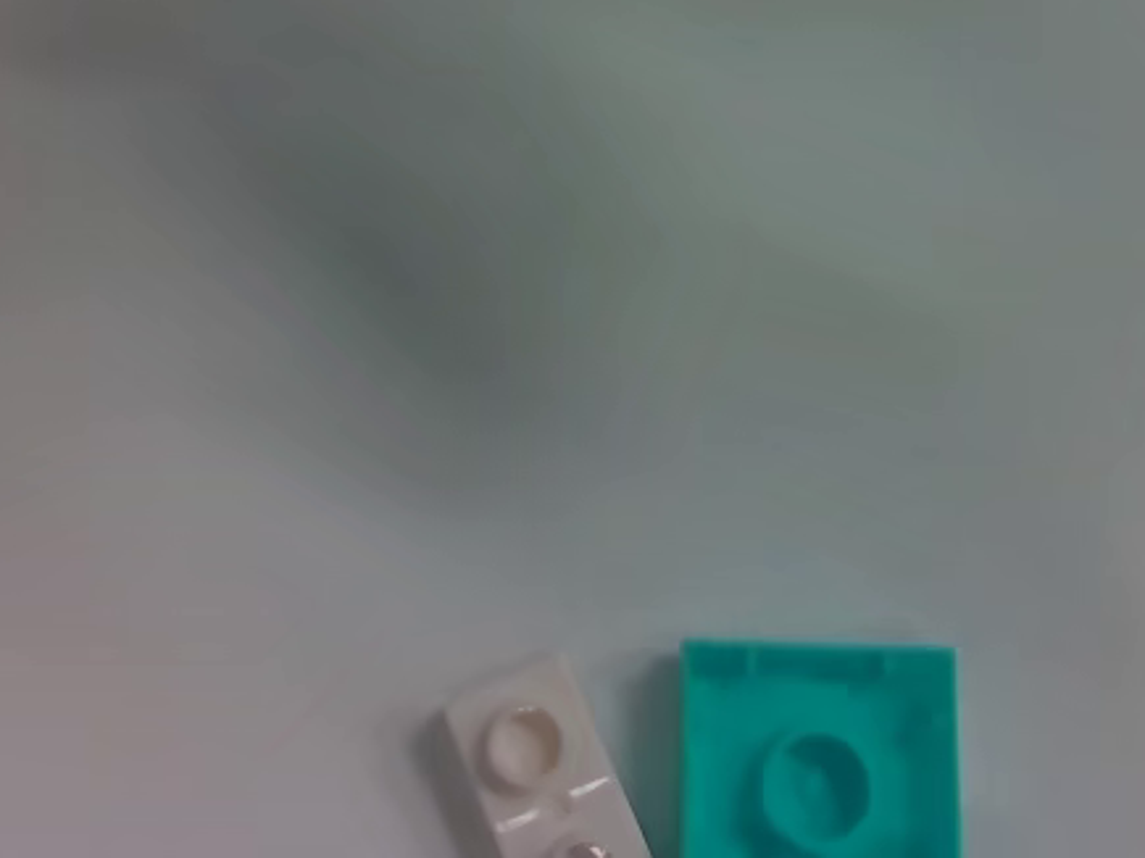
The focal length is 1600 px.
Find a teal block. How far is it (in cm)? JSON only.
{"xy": [819, 751], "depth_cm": 18.7}
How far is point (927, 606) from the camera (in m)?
0.198
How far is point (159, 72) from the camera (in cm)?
21.3
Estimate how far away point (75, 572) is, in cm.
19.8
